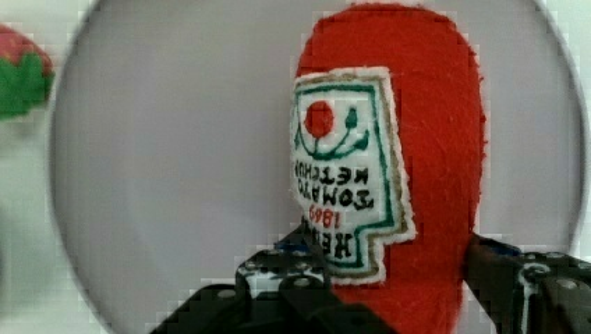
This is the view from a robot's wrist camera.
From the viewpoint of this photo, the spot at <215, 287> is 4 in away.
The spot at <379, 134> lies at roughly 5 in from the camera.
From the lens, the spot at <248, 291> is about 4 in away.
The segment joining the spot at <339, 274> and the spot at <399, 141> has a length of 2 in.
Measured from the camera, the spot at <399, 141> is 5 in away.
The spot at <424, 107> appears at a camera distance of 5 in.
